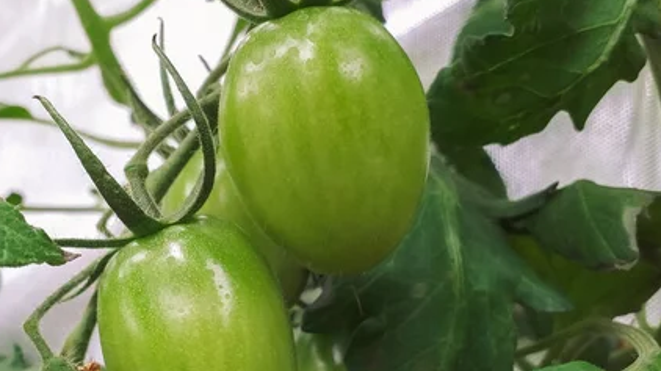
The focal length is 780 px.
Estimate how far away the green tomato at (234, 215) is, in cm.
14.0
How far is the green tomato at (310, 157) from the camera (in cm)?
11.3
